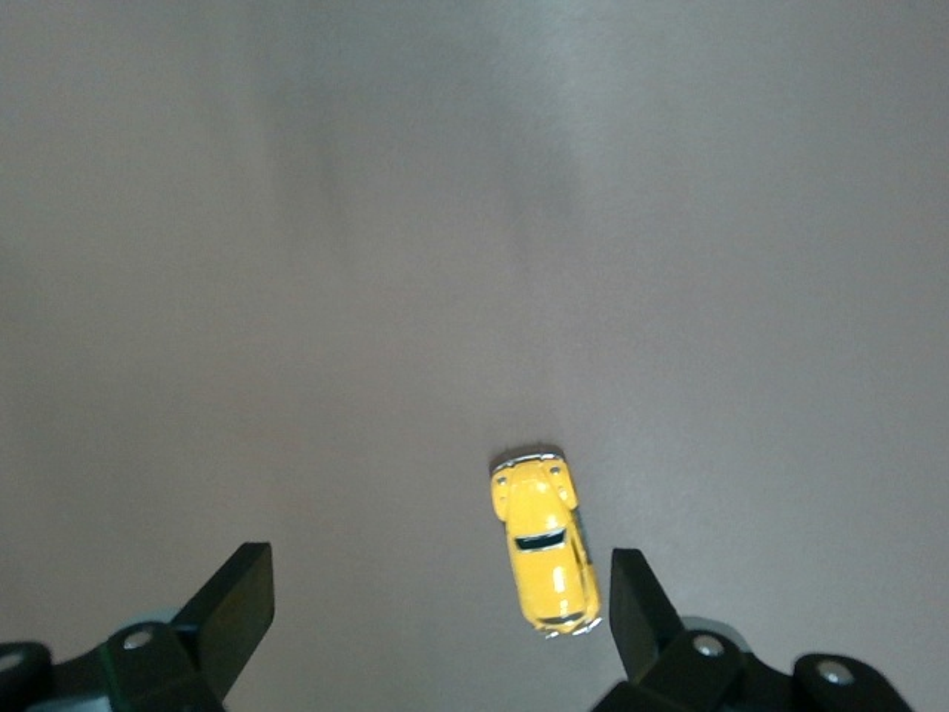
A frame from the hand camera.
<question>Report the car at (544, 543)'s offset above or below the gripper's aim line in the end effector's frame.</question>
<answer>down by 0.051 m</answer>
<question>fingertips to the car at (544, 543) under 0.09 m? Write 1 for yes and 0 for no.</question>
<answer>0</answer>
